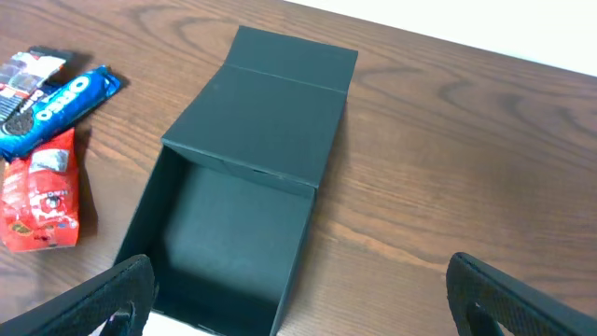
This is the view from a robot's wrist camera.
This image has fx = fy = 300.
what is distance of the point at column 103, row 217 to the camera 430 mm
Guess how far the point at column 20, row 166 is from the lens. 411 mm
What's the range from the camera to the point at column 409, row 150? 432 mm
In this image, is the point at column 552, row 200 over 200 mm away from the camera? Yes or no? yes
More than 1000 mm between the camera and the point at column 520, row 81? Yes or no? no
